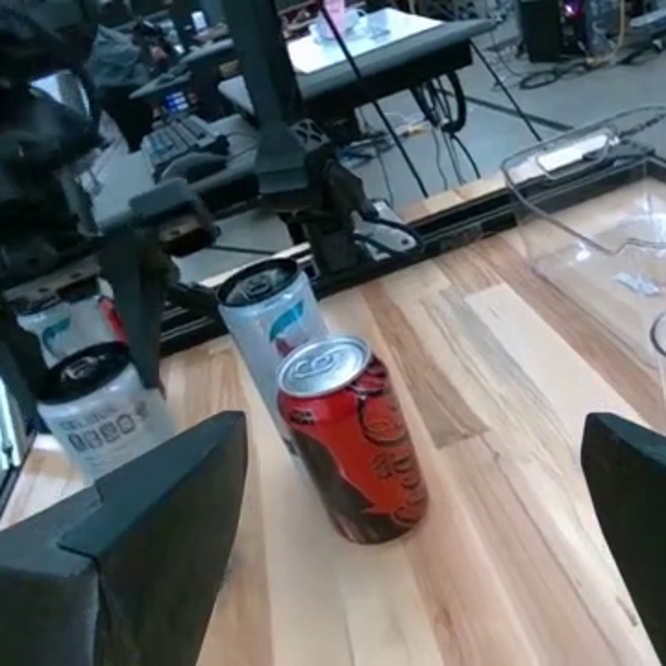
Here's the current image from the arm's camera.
Q1. What would a ruler say the red can at (354, 441) is, lengthwise?
A1. I'd put the red can at (354, 441) at 12.6 cm.

Q2. how far away is the red can at (354, 441) from the camera in this shot
A2. 32.3 cm or so.

Q3. Judging by the image, how wide do you think the red can at (354, 441) is?
A3. roughly 5.9 cm

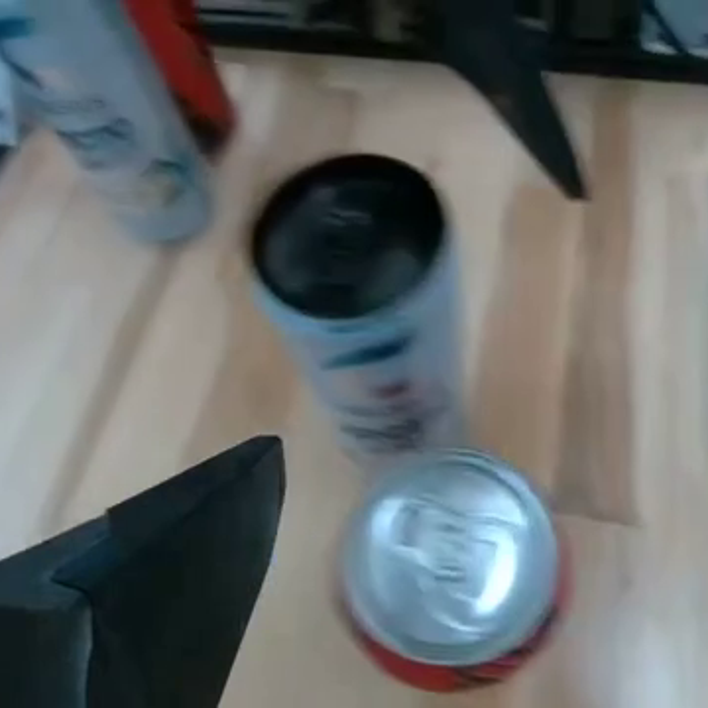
Q4. how far away is the red can at (451, 567) from the camera in this shot
A4. 16.1 cm or so.

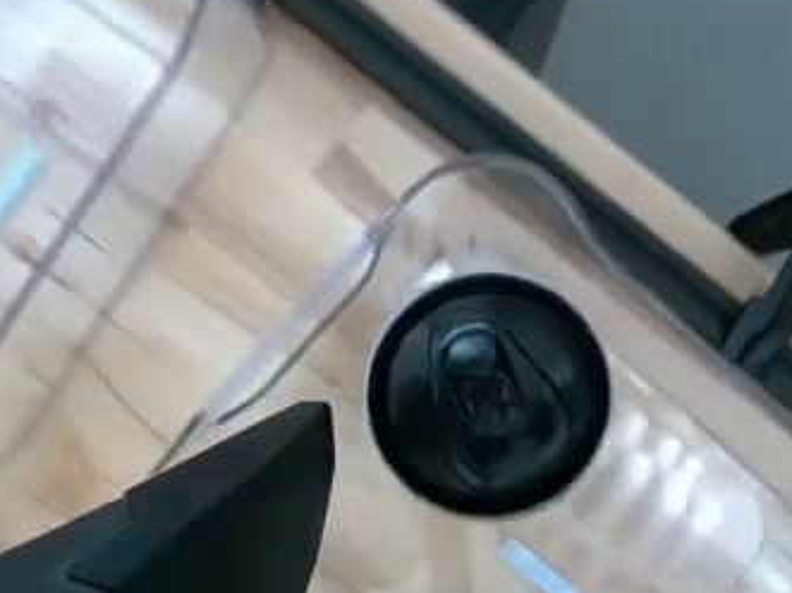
Q5. how far away is the silver-grey can at (489, 390) from the camera in this shot
A5. 17.3 cm or so.

